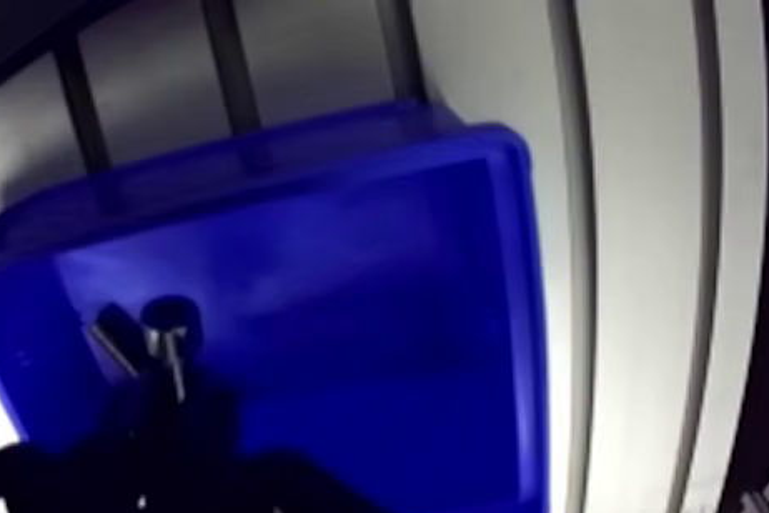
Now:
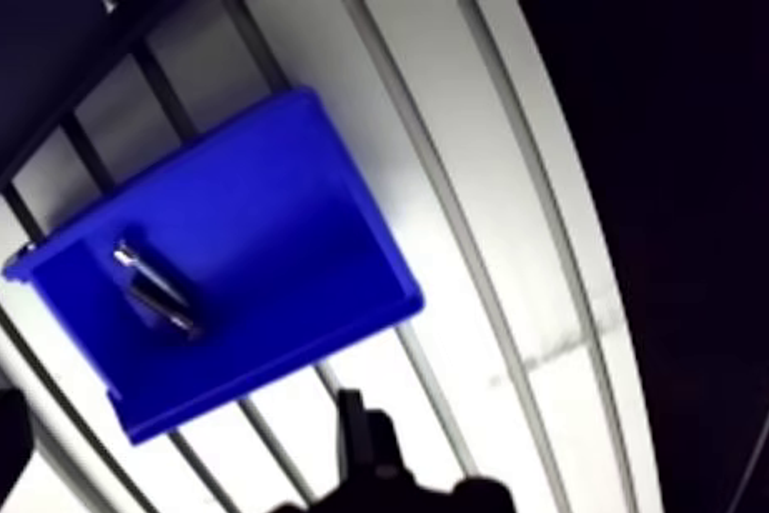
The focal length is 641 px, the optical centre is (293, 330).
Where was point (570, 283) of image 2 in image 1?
[673, 466]
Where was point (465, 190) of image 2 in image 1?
[611, 326]
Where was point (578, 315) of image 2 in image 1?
[667, 506]
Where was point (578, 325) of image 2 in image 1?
out of view
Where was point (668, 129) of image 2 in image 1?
hidden
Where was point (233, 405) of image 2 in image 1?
hidden
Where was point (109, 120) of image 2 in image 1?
[126, 64]
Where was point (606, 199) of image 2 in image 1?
hidden
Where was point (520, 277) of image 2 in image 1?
[626, 449]
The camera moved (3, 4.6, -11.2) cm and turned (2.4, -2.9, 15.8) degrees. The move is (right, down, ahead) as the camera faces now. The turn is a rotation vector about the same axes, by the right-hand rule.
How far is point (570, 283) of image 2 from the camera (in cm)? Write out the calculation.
Same point in image 1: (673, 466)
Lens distortion: too large to triangulate
Estimated depth: about 33.7 cm
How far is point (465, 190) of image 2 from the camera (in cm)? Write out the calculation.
Same point in image 1: (611, 326)
Lens distortion: too large to triangulate
Estimated depth: about 30.9 cm
